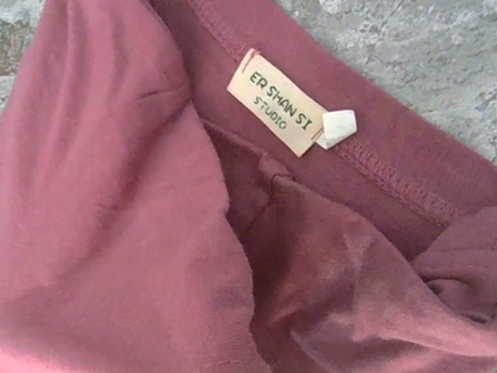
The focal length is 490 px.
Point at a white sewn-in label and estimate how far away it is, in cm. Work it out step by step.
Position in the image: (259, 84)
Opposite edges: (260, 119), (293, 84)
Size in pixels = √((293 - 260)² + (119 - 84)²) = 48 px
Actual size ≈ 1.5 cm
Depth = focal length × actual size / size in pixels = 490 × 1.5 / 48 = 15.3 cm
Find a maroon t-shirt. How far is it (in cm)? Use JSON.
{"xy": [142, 263], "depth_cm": 17.2}
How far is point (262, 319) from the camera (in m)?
0.166
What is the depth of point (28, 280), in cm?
21.1
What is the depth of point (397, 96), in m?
0.151
